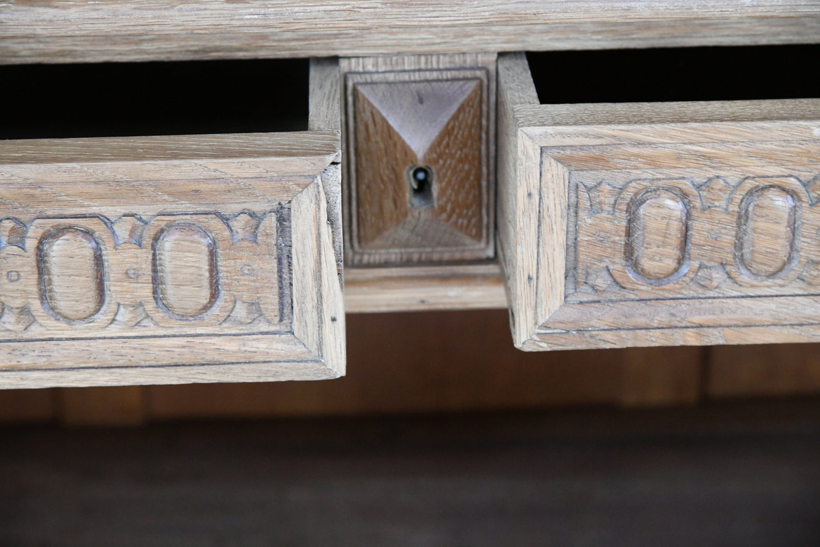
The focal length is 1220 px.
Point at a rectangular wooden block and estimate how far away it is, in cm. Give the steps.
Pixel: (418, 158)
Endpoints: (416, 262), (423, 55)
Span in the image = √((423 − 416)² + (262 − 55)²) = 207 px
Physical span ≈ 13.1 cm
Distance from the camera = focal length × physical span / span in the image = 1220 × 13.1 / 207 = 77.2 cm
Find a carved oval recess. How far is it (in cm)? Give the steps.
Pixel: (185, 270)
Endpoints: (181, 222), (189, 318)
Span in the image = √((189 − 181)² + (318 − 222)²) = 96 px
Physical span ≈ 5.3 cm
Distance from the camera = focal length × physical span / span in the image = 1220 × 5.3 / 96 = 67.4 cm
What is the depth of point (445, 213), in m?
0.786
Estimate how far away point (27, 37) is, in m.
0.748
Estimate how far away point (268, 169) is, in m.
0.655
